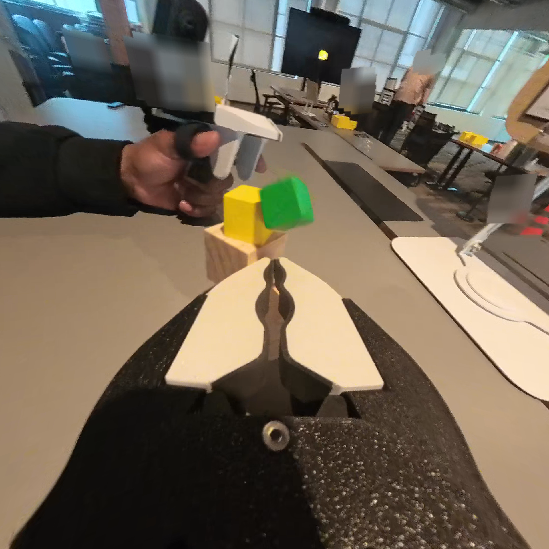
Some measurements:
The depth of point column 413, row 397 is 0.060 meters.
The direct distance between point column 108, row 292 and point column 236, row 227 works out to 0.147 meters.
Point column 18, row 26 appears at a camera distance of 3.012 meters.
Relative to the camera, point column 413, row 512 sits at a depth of 0.039 meters.
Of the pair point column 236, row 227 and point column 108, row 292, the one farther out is point column 108, row 292.
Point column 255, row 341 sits 0.074 meters from the camera.
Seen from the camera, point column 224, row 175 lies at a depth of 0.222 meters.
